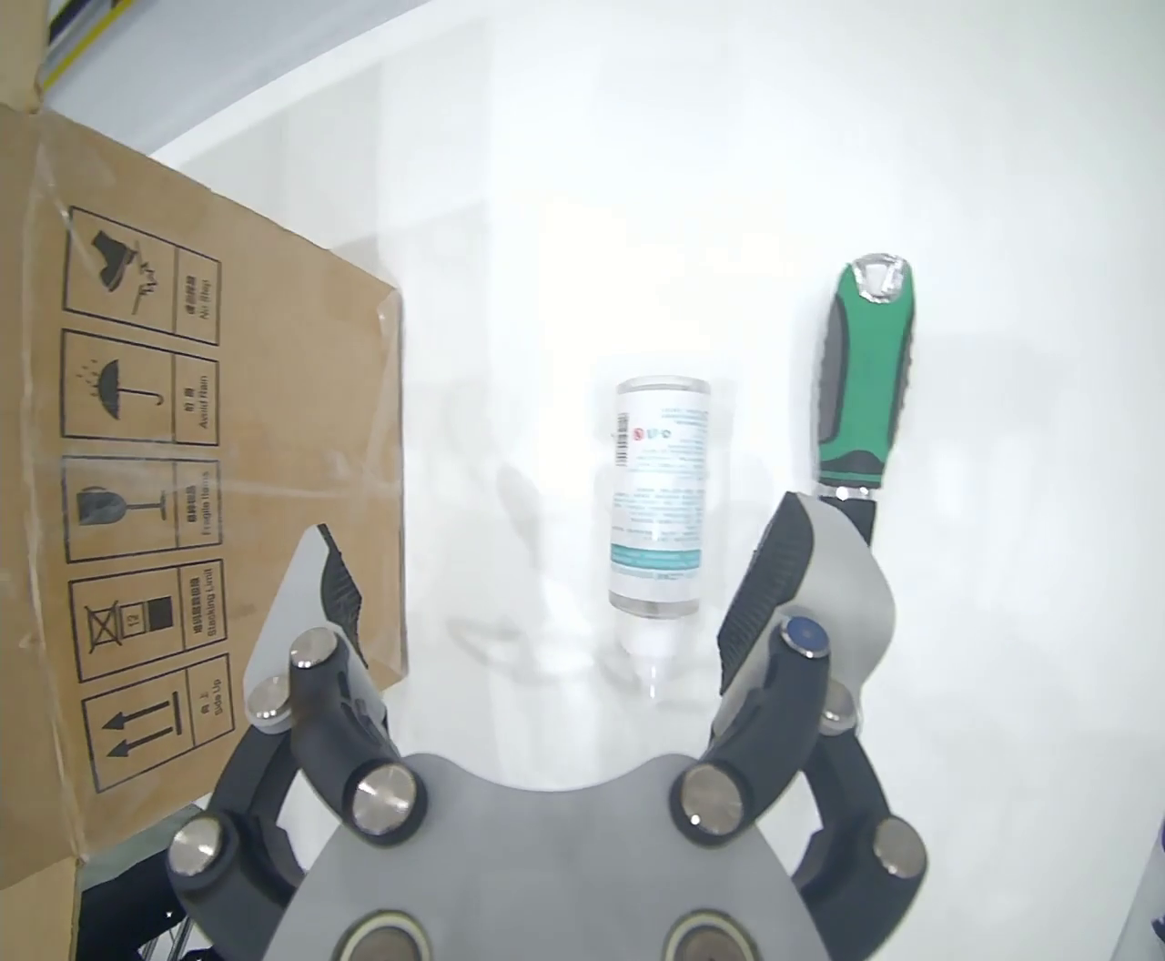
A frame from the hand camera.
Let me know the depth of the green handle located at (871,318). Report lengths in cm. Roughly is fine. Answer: 15 centimetres
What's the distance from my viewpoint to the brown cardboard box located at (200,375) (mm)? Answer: 156 millimetres
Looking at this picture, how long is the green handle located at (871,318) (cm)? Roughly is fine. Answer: 9 centimetres
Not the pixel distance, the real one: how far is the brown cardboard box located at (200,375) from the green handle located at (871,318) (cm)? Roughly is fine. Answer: 24 centimetres
